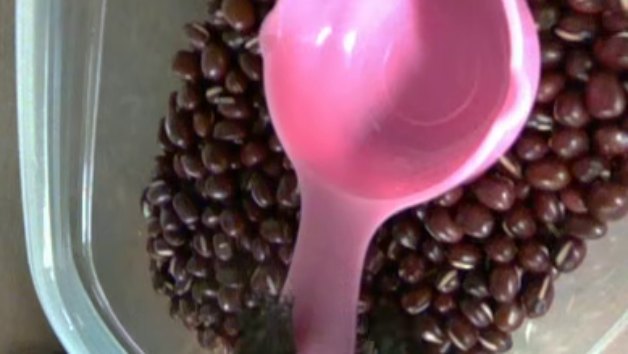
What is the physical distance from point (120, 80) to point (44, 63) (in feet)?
0.117

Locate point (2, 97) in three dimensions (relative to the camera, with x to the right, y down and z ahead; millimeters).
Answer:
(-141, -36, 242)

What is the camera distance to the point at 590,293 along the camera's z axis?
0.142 meters

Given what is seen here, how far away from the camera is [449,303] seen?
0.111 m

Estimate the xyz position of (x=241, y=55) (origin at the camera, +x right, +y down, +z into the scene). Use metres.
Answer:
(-0.015, -0.025, 0.106)

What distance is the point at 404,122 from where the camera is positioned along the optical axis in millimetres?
96

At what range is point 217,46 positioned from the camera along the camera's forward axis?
0.109 metres

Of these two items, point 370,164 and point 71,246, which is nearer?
point 370,164

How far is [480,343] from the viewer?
0.111 metres

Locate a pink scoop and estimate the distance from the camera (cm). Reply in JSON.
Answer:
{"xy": [393, 62], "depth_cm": 9.5}

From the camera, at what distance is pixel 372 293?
0.116 metres

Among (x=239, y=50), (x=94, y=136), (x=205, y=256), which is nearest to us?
(x=239, y=50)

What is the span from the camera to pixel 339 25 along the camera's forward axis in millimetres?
92

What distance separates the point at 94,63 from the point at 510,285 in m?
0.170

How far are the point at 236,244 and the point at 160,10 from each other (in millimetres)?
92

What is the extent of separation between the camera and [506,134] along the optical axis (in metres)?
0.086

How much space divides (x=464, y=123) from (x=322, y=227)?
3.2cm

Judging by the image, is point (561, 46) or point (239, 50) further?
point (239, 50)
